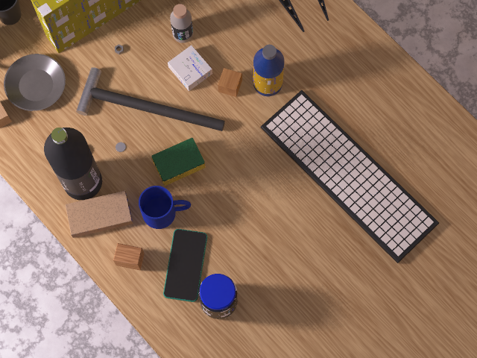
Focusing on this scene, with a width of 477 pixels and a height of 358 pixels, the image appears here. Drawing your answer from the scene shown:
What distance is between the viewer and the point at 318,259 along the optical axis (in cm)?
228.1

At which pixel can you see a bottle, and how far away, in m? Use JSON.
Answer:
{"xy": [73, 162], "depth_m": 2.098}

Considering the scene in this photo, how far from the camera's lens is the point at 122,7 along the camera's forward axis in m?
2.443

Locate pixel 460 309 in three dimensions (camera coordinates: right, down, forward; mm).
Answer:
(478, 280, 2245)

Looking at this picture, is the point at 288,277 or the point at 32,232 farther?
the point at 32,232

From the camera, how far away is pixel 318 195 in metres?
2.324

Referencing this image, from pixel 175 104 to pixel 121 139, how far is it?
14.9 centimetres

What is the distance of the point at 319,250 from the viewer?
228.7 cm

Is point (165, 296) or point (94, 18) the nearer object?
point (165, 296)

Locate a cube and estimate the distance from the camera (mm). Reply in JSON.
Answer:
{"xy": [229, 82], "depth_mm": 2360}

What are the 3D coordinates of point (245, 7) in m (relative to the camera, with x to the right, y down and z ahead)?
(0.017, -0.407, 2.464)

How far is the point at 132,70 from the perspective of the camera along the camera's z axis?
2418mm

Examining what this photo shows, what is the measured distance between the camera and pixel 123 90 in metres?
2.403

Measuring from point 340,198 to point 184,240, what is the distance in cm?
35.8

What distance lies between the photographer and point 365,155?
7.665 feet

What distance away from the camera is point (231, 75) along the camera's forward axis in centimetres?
236.5

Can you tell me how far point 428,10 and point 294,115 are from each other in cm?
94.9

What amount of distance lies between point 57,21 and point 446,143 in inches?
35.91

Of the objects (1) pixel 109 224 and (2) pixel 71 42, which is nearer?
(1) pixel 109 224
